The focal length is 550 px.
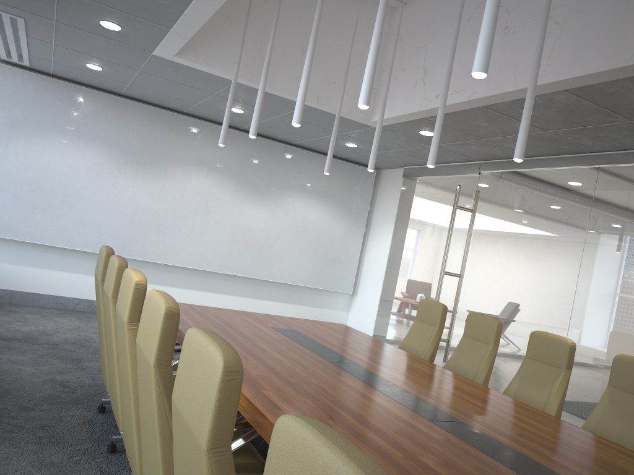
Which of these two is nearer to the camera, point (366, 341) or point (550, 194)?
point (366, 341)

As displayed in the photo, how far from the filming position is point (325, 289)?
10.7m

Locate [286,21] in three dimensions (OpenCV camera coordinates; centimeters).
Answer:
(-37, -259, 658)

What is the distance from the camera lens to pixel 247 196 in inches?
380

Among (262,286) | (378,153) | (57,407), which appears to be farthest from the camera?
(262,286)

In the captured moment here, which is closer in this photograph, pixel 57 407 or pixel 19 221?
pixel 57 407

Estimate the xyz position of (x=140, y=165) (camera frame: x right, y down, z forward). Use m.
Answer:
(-2.83, -1.16, 8.82)

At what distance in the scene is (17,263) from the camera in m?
8.32

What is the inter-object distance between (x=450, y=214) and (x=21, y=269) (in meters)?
6.70

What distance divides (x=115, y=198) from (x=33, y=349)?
10.4ft

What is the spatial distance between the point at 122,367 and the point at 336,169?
25.1ft

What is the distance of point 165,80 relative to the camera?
7237 mm

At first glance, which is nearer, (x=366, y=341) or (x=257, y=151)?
(x=366, y=341)

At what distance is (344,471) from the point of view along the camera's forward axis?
2.91 feet

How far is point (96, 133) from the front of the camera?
8500 mm

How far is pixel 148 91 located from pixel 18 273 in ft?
11.2

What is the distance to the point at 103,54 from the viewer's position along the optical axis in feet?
21.5

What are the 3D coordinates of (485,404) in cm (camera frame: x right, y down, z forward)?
(117, 116, 381)

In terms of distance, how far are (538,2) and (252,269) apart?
6.38m

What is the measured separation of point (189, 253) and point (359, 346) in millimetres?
4887

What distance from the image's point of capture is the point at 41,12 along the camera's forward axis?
5468 mm

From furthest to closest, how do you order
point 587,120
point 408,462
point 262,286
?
1. point 262,286
2. point 587,120
3. point 408,462

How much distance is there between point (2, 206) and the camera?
8001 mm
